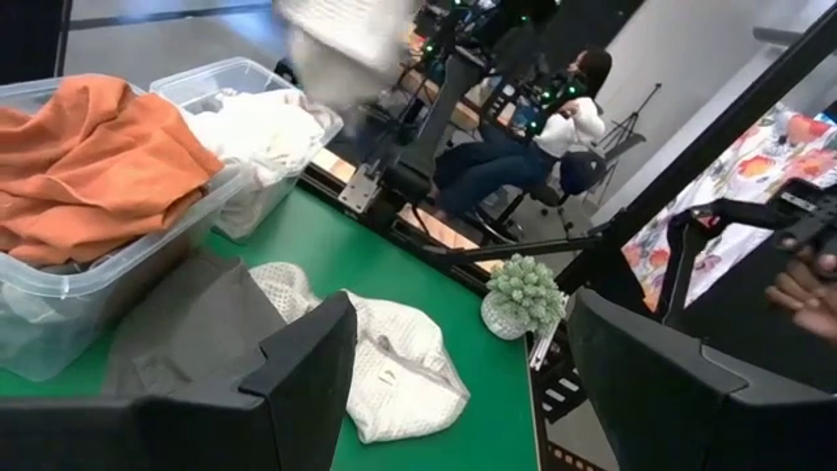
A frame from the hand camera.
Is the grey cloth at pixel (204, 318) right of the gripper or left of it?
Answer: left
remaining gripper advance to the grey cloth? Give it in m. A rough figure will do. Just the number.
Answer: 0.32
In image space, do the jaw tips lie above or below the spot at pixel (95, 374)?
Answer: above
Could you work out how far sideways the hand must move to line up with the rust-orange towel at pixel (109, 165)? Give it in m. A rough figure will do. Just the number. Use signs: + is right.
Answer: -0.28
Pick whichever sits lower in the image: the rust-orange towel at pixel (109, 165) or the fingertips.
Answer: the fingertips
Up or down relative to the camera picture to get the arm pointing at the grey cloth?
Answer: down
